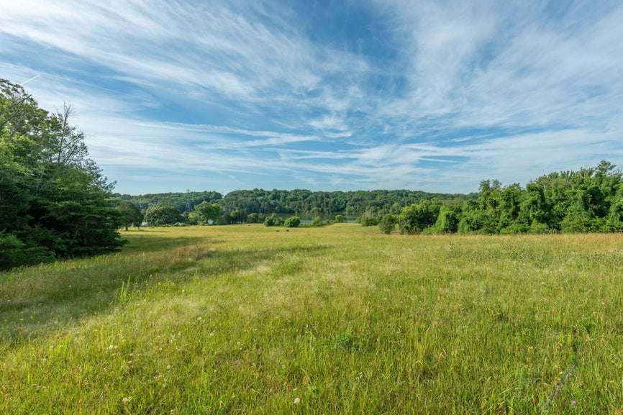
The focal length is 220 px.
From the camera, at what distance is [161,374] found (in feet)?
10.2

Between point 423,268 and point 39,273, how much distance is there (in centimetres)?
1575

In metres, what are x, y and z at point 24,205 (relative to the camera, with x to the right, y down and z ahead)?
(-17.10, -0.02, 13.29)

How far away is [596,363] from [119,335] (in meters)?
7.39

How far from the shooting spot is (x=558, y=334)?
377 cm

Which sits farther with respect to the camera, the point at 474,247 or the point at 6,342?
the point at 474,247

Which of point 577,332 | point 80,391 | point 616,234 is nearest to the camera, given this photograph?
point 80,391

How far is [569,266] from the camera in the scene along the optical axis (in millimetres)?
8046

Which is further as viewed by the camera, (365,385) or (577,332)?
(577,332)

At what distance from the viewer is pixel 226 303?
5.77 m

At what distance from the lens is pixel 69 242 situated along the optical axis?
1586 cm

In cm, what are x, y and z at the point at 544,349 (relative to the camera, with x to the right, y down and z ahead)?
(360, 221, 337)

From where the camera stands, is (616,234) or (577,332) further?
(616,234)

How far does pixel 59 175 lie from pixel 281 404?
914 inches

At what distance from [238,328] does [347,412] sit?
2.77 meters

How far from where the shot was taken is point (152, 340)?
399 cm

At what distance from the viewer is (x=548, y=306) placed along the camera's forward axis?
4857 mm

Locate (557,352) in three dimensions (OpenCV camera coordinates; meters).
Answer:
(3.66, 2.19, 3.25)

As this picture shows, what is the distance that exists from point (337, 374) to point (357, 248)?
45.5ft

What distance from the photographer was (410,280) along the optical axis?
742cm

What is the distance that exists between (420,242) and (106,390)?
65.6 ft

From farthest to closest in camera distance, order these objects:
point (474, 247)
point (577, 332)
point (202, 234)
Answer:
1. point (202, 234)
2. point (474, 247)
3. point (577, 332)

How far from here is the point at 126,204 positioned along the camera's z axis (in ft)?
184
